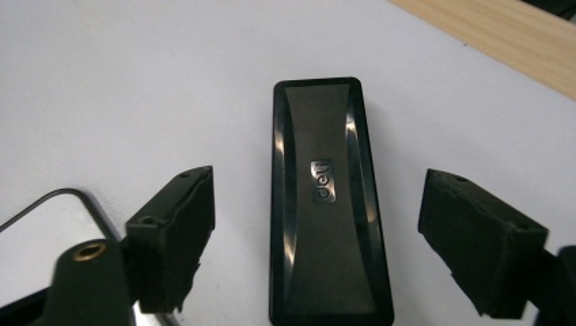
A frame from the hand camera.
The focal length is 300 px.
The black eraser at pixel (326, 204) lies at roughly 13.3 cm from the camera.
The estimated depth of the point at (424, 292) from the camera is 13.8 cm.
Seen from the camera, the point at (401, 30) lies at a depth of 21.1 cm.
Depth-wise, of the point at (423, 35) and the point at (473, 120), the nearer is the point at (473, 120).
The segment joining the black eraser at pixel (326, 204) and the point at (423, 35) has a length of 15.3 cm.
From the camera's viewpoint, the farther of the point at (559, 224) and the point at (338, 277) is the point at (559, 224).
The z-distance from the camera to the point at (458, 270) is 8.0 cm.
